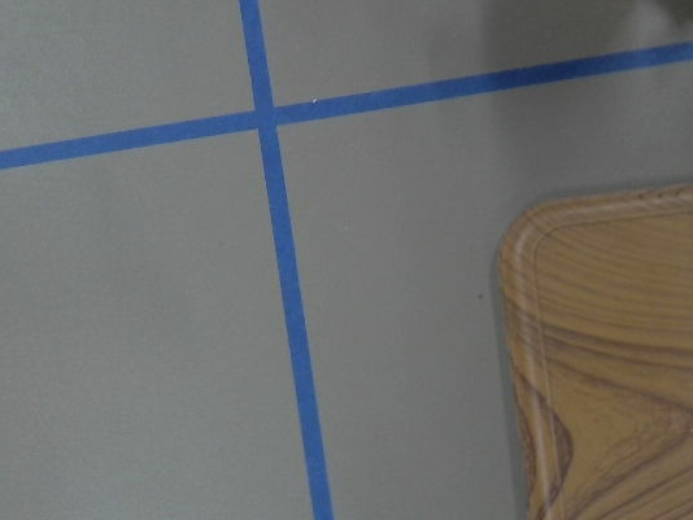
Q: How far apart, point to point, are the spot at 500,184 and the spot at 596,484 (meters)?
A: Straight line: 0.158 meters.
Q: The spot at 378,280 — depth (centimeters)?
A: I'd estimate 31.7 centimeters.
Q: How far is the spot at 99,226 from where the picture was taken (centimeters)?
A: Depth: 32.6 centimeters.
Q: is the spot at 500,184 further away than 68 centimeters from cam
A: No.
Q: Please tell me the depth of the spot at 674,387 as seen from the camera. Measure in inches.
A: It's about 11.5 inches away.
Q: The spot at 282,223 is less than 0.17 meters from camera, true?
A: No.
